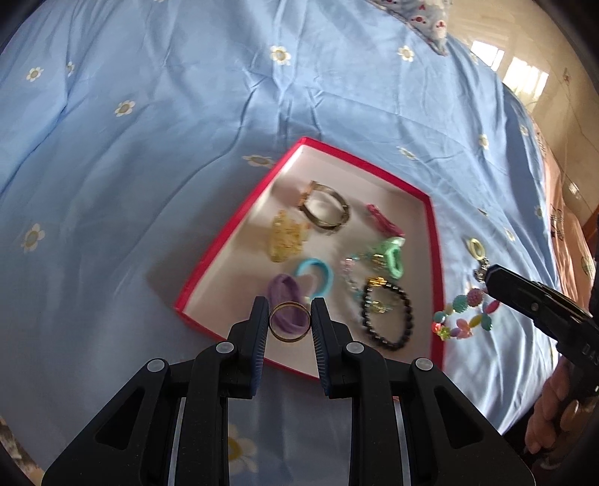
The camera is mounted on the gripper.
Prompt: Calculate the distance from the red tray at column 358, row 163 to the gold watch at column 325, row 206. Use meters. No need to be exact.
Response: 0.10 m

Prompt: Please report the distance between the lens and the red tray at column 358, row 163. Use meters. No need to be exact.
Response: 0.31 m

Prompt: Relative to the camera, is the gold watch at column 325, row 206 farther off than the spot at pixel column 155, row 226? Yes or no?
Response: yes

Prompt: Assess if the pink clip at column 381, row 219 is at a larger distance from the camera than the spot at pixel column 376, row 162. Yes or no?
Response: no

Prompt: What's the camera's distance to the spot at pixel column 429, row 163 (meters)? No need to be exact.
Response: 0.41 m

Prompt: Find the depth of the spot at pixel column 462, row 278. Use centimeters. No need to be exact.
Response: 24 cm

